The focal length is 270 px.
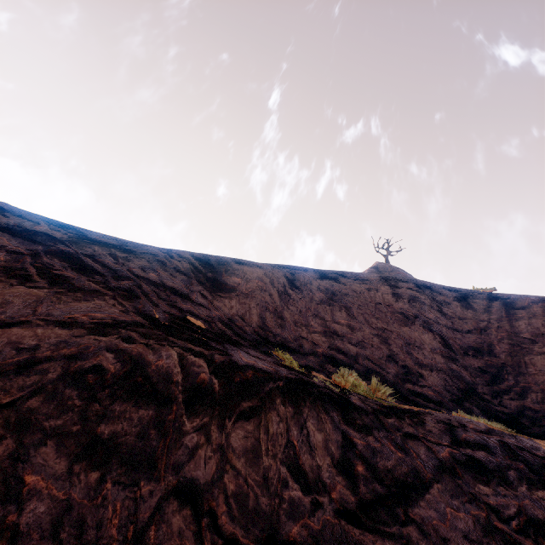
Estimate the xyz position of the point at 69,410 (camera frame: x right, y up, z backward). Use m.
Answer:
(-1.71, -1.16, -2.29)

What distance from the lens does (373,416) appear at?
4.10 metres

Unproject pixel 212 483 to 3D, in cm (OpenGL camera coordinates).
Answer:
(-52, -184, -238)

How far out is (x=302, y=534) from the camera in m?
2.36

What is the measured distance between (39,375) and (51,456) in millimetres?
732

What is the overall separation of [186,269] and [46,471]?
5184 millimetres

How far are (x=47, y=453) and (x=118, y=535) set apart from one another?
782mm

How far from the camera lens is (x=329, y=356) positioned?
23.4 feet

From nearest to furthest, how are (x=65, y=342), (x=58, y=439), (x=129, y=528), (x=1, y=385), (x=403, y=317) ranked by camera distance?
1. (x=129, y=528)
2. (x=58, y=439)
3. (x=1, y=385)
4. (x=65, y=342)
5. (x=403, y=317)

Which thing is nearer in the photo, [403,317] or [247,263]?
[247,263]

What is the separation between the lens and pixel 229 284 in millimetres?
7473

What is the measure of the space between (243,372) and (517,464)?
415 centimetres

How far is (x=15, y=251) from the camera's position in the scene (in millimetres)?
4012

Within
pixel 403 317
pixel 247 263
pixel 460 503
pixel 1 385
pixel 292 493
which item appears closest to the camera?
pixel 1 385

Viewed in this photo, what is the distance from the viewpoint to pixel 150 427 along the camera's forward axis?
96.1 inches

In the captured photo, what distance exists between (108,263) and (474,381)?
406 inches

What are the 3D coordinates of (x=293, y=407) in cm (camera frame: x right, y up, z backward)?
(26, -171, -346)

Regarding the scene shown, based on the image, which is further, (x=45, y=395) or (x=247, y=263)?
(x=247, y=263)

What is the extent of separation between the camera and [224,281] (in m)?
7.46

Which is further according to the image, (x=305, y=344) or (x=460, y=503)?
(x=305, y=344)

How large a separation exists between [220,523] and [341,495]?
4.29ft

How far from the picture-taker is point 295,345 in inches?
274

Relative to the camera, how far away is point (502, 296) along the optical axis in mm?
11438
